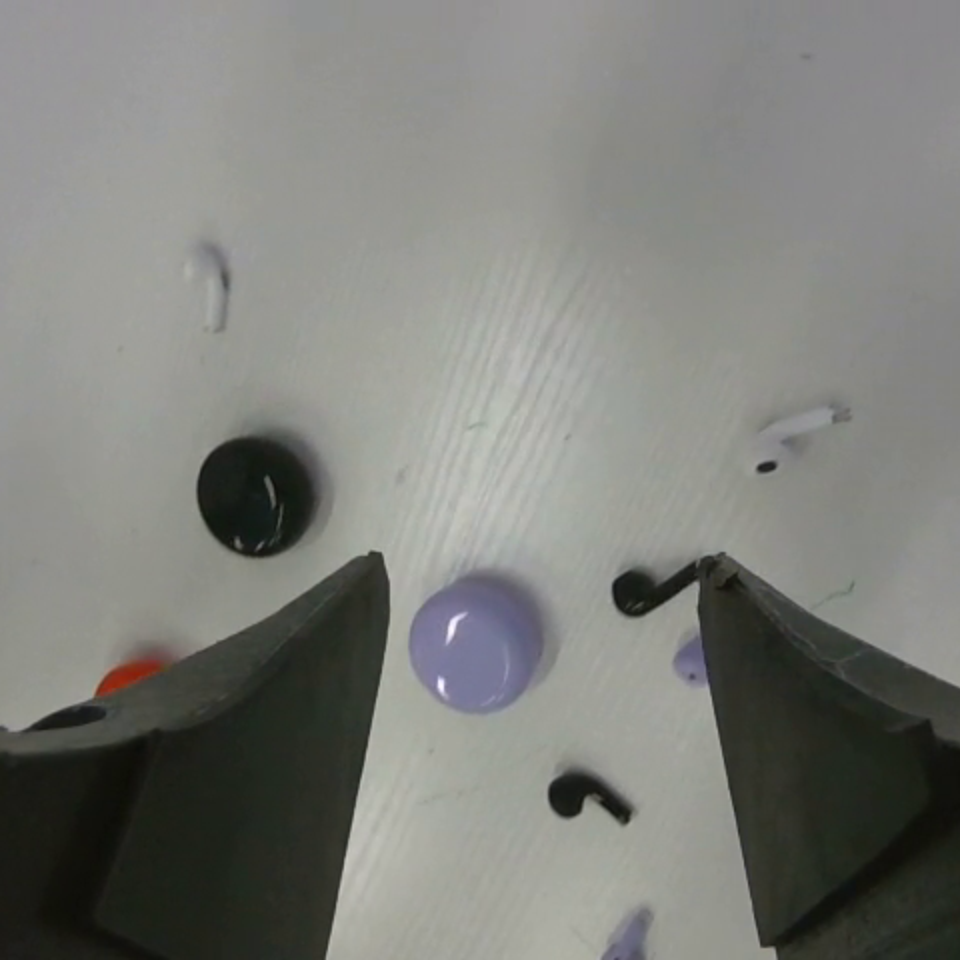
* **end effector tip to the white earbud seen at column 773, row 449 distance:** 126 millimetres.
* **the black earbud seen at column 639, row 595 depth:** 269 millimetres.
* **the black earbud seen at column 639, row 595 sideways correction:** 32 millimetres right.
